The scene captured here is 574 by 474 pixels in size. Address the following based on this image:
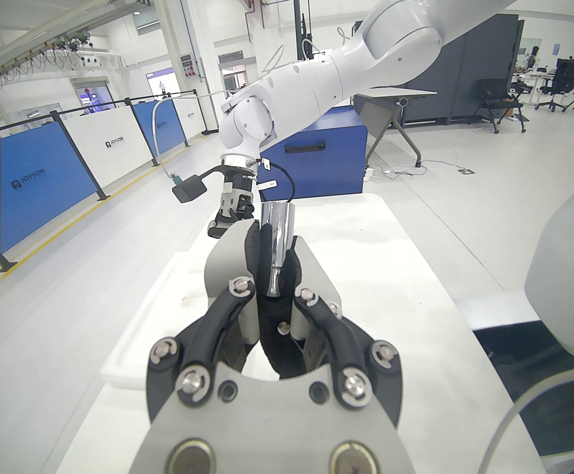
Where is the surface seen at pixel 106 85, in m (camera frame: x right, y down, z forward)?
(-4.159, -3.831, 4.932)

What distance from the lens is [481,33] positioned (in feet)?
9.085

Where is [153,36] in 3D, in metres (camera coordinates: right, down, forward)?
(-2.892, -4.891, 4.738)

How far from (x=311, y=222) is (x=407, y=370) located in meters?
0.440

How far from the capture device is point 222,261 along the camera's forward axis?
0.352ft

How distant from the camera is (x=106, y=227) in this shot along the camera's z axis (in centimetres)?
226.1

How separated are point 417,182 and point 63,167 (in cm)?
411.0

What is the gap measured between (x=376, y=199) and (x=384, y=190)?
158.6 centimetres

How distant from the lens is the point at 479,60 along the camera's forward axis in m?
3.004

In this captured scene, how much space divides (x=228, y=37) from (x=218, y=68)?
3.001 ft

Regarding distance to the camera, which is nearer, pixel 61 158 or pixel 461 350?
pixel 461 350

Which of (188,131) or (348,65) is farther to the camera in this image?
(188,131)

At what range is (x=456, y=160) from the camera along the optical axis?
7.817 feet

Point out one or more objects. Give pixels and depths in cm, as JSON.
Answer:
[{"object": "chrome cylinder", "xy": [278, 234], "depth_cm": 12.6}]

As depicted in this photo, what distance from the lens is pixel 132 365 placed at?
0.324m

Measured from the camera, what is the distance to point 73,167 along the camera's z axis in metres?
2.638

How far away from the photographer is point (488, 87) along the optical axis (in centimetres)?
311.4

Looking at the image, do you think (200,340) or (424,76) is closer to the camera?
(200,340)
